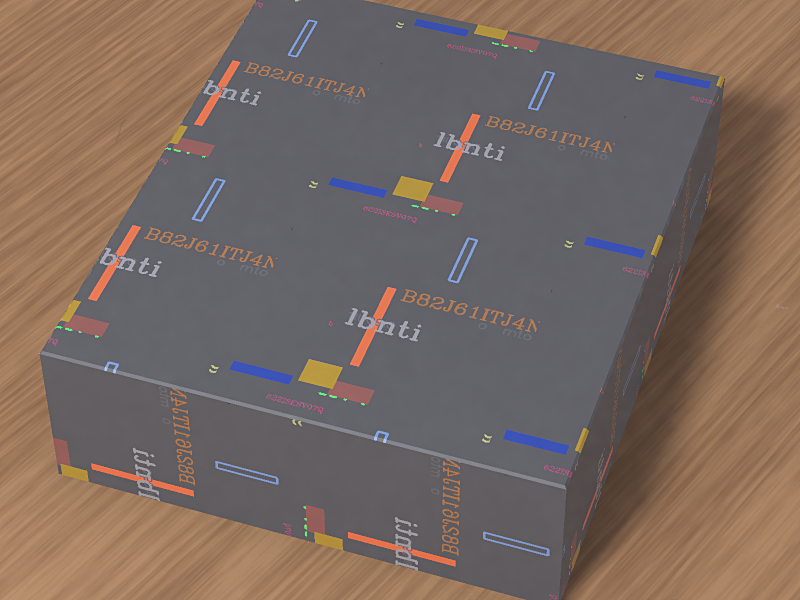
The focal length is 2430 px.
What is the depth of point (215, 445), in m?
0.757
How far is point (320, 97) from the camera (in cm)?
83.8
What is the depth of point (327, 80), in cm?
84.5
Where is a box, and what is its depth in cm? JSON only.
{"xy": [392, 289], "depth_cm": 77.3}
